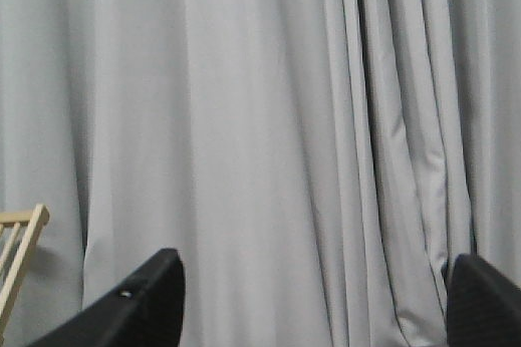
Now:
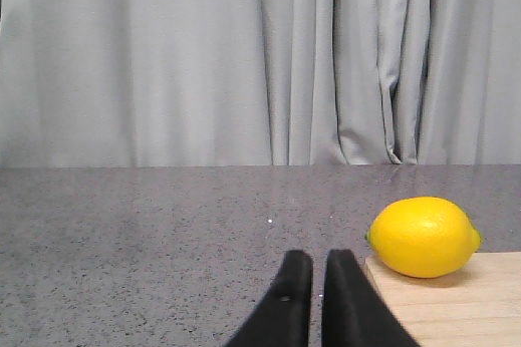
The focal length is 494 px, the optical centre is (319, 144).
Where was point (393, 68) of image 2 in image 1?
[441, 251]
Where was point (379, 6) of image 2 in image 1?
[420, 195]
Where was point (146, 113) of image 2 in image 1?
[212, 315]
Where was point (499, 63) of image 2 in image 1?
out of view
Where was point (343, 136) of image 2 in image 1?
[401, 318]
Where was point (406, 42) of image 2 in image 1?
[450, 224]
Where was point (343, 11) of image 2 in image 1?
[387, 202]
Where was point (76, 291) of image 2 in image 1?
out of view
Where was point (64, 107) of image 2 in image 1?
hidden
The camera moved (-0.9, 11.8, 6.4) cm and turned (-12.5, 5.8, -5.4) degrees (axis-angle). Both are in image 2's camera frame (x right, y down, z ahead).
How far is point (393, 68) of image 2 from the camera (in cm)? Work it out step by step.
Same point in image 1: (441, 251)
Lens distortion: small
Without the rotation = (441, 251) rotated by (12.5, -5.8, 5.4) degrees = (382, 149)
Parallax in y = 149 − 68 = 81 px
Pixels from centre = 149 − 144 = 5 px
Depth = (focal length × move down − pixels from centre × move ahead) ÷ parallax = (494 × 11.8 − 5 × 6.4) ÷ 81 = (5829.2 − 32) ÷ 81 = 5797.2 ÷ 81 = 71.6 cm
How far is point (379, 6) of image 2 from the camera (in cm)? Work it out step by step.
Same point in image 1: (420, 195)
Lens distortion: small
Without the rotation = (420, 195) rotated by (12.5, -5.8, 5.4) degrees = (369, 94)
Parallax in y = 94 − 6 = 88 px
Pixels from centre = 94 − 144 = -50 px
Depth = (focal length × move down − pixels from centre × move ahead) ÷ parallax = (494 × 11.8 − (-50) × 6.4) ÷ 88 = (5829.2 − (-320)) ÷ 88 = 6149.2 ÷ 88 = 69.9 cm
